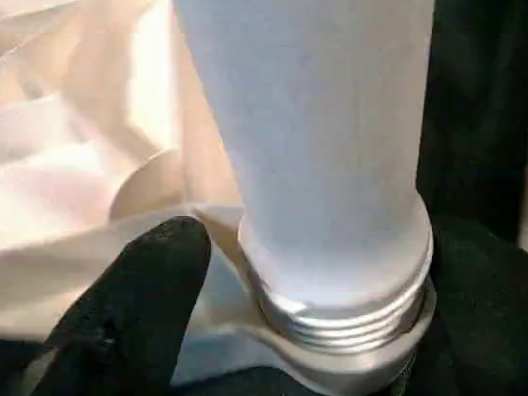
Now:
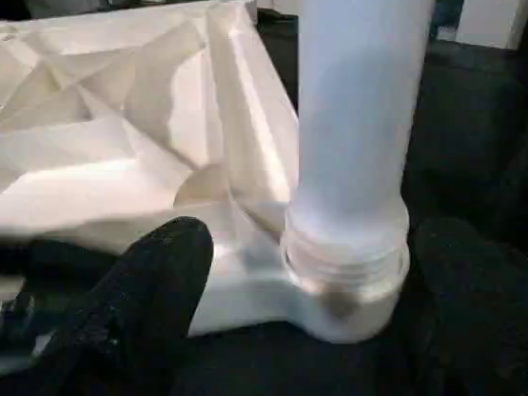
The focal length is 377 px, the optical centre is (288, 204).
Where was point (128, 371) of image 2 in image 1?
on the gripper
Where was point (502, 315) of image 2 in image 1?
on the gripper
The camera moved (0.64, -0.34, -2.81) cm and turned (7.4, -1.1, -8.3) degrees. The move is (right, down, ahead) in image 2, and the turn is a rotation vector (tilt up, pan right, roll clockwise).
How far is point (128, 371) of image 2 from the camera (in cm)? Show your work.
In image 1: it moves with the camera, so can't triangulate
Estimated depth ≈ 6.2 cm
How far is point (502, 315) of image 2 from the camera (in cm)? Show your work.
In image 1: it moves with the camera, so can't triangulate
Estimated depth ≈ 7.0 cm
